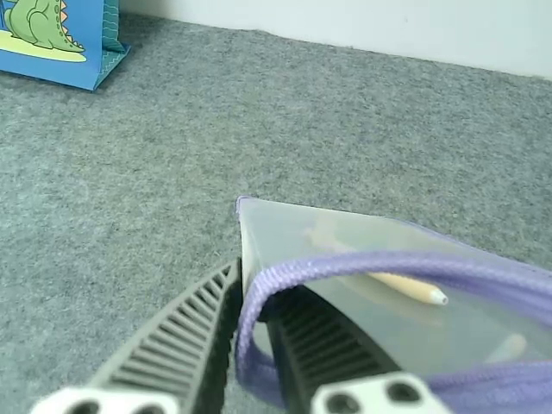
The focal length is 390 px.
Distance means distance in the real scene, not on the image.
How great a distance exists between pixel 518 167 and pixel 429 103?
0.346 feet

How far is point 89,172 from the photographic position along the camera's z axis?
1.056 feet

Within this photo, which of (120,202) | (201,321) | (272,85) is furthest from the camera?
(272,85)

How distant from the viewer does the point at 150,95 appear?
1.247 feet

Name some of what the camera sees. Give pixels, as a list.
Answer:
- cream pen (401, 287)

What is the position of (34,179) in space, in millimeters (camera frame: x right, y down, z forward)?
(-192, -22, 313)

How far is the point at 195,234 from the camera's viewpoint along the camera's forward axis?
295mm

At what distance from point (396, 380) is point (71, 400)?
0.202 ft

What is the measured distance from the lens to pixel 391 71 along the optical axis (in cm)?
42.9

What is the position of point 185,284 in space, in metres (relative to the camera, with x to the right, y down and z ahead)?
(-0.062, 0.053, 0.271)

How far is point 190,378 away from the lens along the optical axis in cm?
8.1

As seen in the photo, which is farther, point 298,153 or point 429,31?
point 429,31

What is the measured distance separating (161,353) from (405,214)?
267mm

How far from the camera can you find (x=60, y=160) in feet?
1.07

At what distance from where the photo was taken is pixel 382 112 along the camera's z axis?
0.39 meters

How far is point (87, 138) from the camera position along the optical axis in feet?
1.12

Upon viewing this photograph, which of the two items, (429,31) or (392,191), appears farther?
(429,31)

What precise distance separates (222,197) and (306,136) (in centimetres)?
10.4
